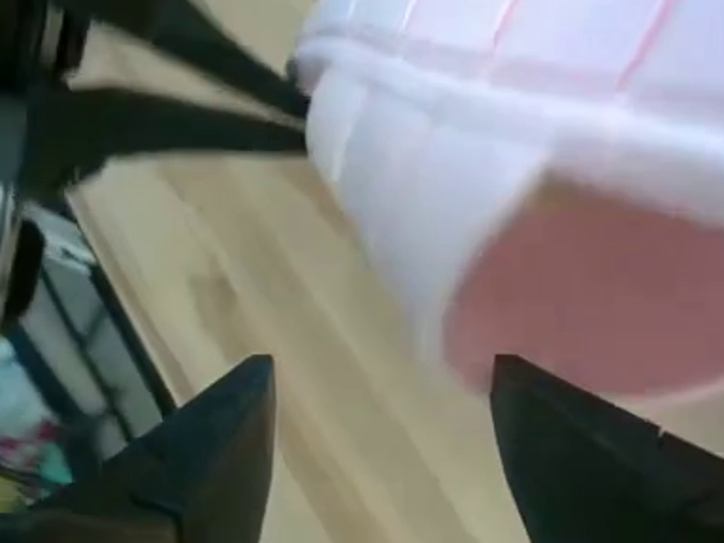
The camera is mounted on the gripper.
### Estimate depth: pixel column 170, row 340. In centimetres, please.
36.3cm

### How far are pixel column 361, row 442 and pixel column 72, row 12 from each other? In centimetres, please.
20.7cm

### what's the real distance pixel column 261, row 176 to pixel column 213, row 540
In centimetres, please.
23.8cm

